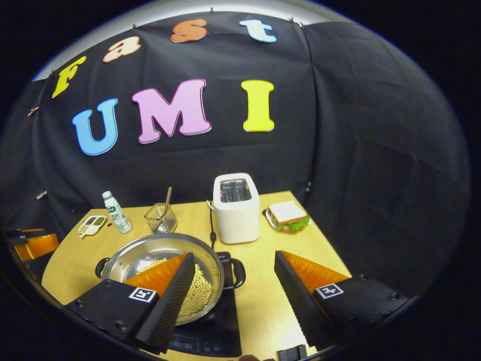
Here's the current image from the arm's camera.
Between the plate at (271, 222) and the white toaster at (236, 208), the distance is 0.189 m.
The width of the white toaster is 0.125 m.
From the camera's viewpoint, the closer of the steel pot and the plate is the steel pot.
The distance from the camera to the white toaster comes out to 0.404 m.
